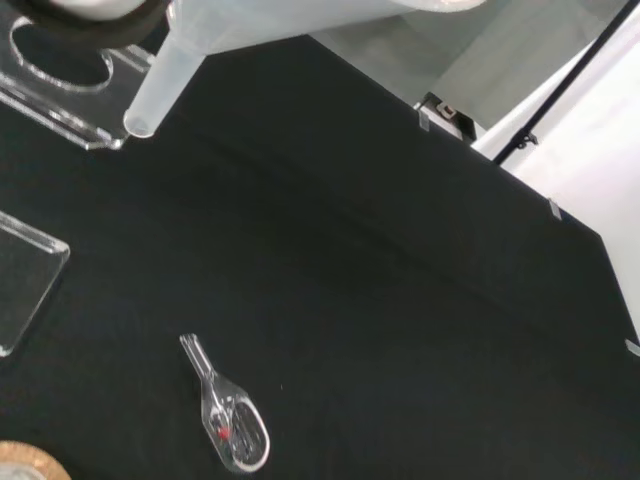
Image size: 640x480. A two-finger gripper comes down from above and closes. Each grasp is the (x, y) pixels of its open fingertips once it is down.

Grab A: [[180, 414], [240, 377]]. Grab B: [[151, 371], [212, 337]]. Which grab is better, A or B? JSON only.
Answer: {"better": "A", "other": "slips"}

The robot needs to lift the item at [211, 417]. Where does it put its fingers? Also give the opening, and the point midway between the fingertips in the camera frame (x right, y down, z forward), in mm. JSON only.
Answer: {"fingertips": [[187, 426], [245, 387]], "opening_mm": 58, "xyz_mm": [-74, 117, 434]}

